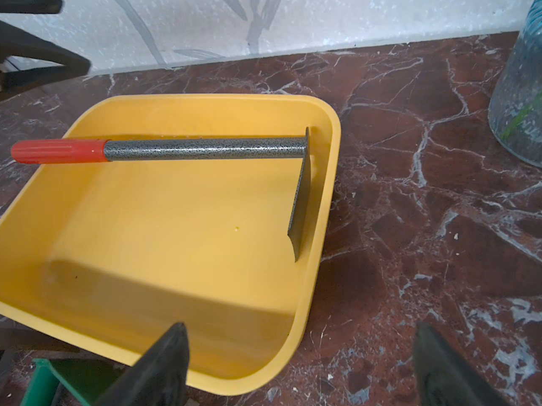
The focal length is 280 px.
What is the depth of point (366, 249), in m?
0.28
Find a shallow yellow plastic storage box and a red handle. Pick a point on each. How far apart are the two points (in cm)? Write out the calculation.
Shallow yellow plastic storage box: pixel (123, 248), depth ~ 33.7 cm
Red handle: pixel (42, 150), depth ~ 31.8 cm
Gap in the image plane ~ 13.4 cm
Depth gap = 33.7 - 31.8 = 1.9 cm
Straight-line distance = sqrt(gap in the image plane**2 + depth gap**2) = sqrt(13.4**2 + 1.9**2) = 13.5 cm
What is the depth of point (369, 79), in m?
0.40
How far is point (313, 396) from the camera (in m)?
0.23
